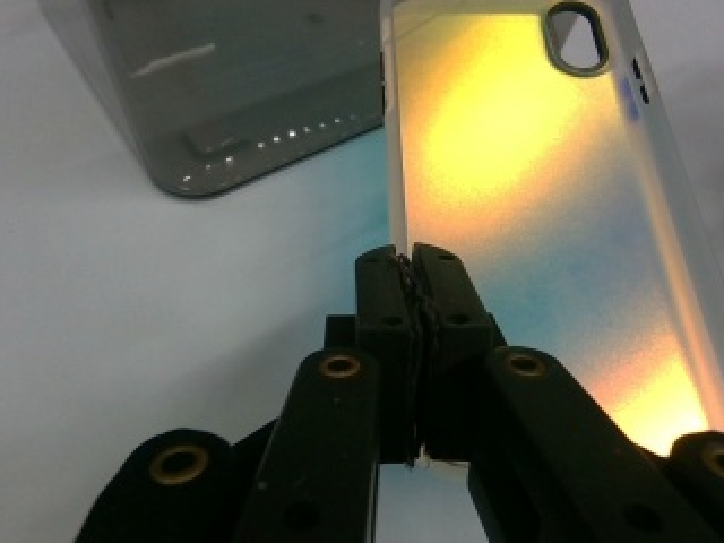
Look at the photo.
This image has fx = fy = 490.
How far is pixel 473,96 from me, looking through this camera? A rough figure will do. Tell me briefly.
The camera is 0.12m from pixel 473,96.
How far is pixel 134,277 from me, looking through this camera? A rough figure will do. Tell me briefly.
The camera is 0.16m from pixel 134,277.
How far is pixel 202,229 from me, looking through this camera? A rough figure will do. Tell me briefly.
The camera is 0.17m from pixel 202,229.
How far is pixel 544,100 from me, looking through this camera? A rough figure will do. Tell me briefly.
The camera is 0.12m from pixel 544,100.
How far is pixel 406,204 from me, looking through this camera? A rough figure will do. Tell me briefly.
The camera is 0.11m from pixel 406,204.
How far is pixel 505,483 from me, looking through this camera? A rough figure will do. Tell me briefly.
The camera is 0.07m from pixel 505,483.
